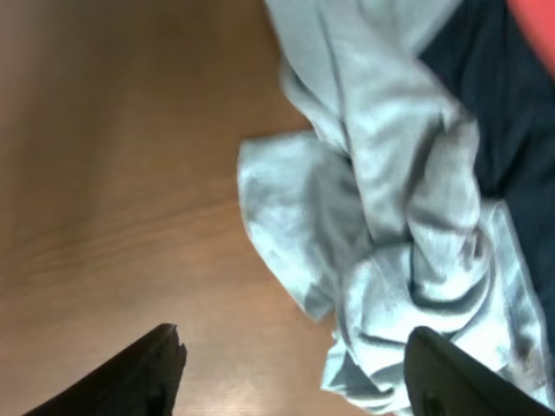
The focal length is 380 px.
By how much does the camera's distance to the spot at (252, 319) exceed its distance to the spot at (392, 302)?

14.1 cm.

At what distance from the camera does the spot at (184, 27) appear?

29.5 cm.

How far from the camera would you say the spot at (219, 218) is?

31.3 cm.

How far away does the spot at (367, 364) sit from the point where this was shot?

19.0 cm.

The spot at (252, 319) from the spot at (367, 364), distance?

14.5 cm.

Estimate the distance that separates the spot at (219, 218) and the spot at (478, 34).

22.1 cm.

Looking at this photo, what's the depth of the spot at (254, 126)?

28.4 cm.

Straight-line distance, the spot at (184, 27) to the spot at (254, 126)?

9.8 cm.

